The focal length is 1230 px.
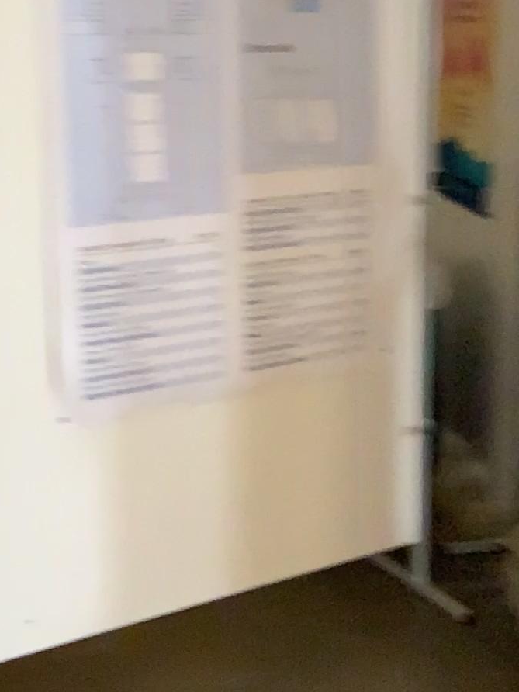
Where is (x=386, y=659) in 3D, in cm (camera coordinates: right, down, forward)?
(30, 74, 296)

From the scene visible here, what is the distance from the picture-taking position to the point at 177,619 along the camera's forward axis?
311cm

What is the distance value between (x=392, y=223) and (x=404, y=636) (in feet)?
3.32

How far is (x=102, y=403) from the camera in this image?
268cm

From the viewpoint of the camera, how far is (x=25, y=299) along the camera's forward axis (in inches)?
100

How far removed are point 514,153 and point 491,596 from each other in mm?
1226

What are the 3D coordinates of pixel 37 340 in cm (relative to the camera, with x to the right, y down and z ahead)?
(-47, -1, 259)

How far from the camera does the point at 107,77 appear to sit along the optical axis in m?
2.53

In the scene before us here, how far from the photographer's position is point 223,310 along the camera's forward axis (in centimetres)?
280

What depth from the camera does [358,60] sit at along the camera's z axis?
2.83 m

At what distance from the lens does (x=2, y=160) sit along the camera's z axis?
2457 mm

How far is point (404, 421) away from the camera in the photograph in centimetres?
316

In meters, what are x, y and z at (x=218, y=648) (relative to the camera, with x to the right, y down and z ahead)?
(-0.10, 0.72, 3.00)

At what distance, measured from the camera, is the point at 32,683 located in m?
2.84
